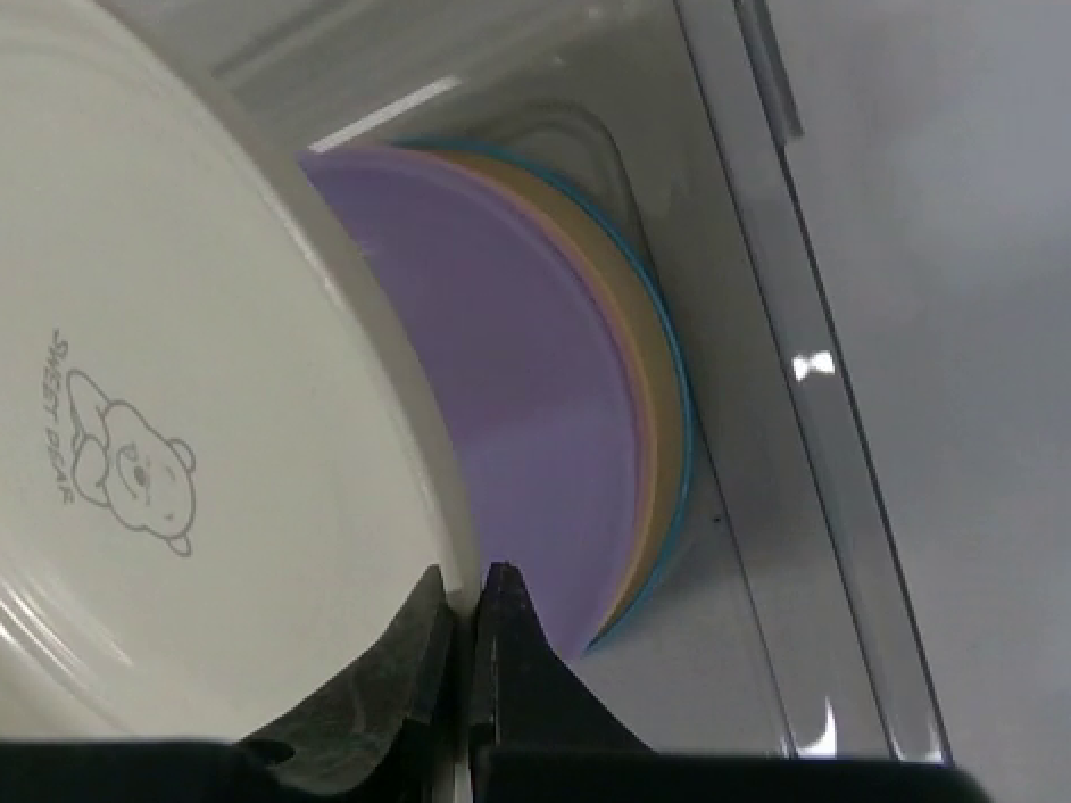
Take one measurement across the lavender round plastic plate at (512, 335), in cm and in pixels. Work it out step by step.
Physical span ≈ 15.2 cm
Edge pixels: (414, 153), (615, 596)
Span in the image = √((615 − 414)² + (596 − 153)²) = 486 px
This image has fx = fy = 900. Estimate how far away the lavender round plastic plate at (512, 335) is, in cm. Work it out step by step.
Distance from the camera = focal length × physical span / span in the image = 900 × 15.2 / 486 = 28.1 cm
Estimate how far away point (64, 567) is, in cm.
20.7
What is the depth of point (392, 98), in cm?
33.4
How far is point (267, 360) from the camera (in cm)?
14.9
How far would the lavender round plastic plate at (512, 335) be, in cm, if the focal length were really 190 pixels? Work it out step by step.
Distance from the camera = focal length × physical span / span in the image = 190 × 15.2 / 486 = 5.9 cm
